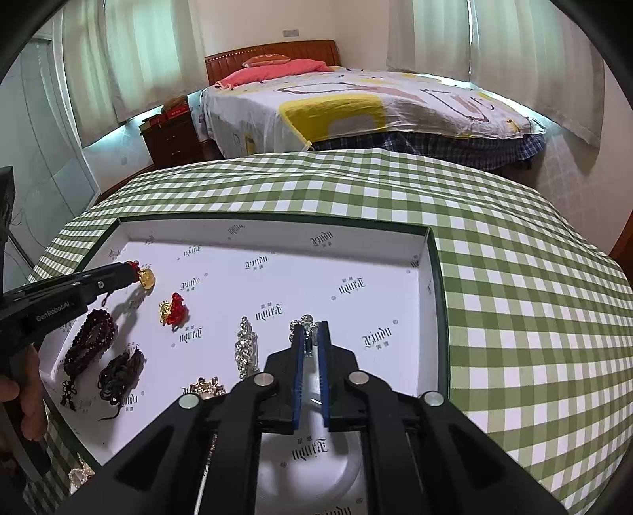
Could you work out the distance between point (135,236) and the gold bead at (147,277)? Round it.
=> roughly 10 centimetres
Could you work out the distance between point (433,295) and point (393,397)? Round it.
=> roughly 8 centimetres
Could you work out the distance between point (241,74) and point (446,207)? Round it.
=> roughly 206 centimetres
